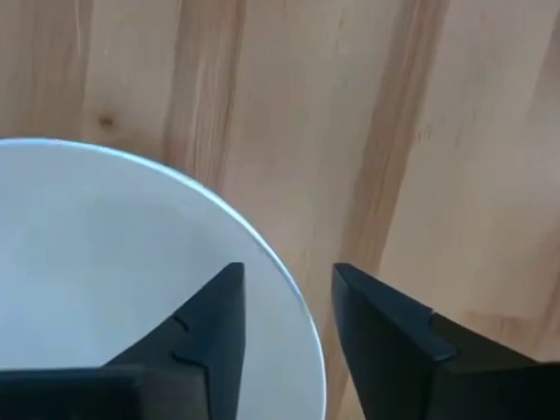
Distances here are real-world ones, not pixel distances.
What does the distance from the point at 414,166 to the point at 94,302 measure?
146mm

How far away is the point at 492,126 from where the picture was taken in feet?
0.56

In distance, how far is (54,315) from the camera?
163mm

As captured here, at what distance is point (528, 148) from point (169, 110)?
0.15 metres

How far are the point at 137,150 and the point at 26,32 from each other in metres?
0.06

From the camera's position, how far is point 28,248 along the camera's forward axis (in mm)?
149

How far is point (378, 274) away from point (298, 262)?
3.7 centimetres

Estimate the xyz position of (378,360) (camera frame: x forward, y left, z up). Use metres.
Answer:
(0.079, -0.019, -0.029)

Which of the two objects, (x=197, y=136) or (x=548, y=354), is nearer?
(x=197, y=136)

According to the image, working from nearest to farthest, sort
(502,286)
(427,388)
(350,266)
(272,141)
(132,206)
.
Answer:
(427,388)
(350,266)
(132,206)
(272,141)
(502,286)

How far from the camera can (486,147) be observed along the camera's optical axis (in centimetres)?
17.3

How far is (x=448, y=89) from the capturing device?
16.6 centimetres

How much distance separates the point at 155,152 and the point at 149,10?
0.05m

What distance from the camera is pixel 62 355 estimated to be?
16.7 centimetres

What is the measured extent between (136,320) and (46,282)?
0.129ft

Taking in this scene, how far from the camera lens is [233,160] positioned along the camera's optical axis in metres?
0.16

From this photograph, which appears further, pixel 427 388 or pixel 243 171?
pixel 243 171

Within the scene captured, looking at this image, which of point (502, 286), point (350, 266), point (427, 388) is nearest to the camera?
point (427, 388)

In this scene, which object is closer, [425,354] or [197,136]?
[425,354]

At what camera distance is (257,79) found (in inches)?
6.21

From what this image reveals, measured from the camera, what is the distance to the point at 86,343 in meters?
0.17

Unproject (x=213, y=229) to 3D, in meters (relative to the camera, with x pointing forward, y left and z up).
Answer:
(0.140, 0.024, -0.007)

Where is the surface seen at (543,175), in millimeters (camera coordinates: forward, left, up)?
(179, -115, 15)
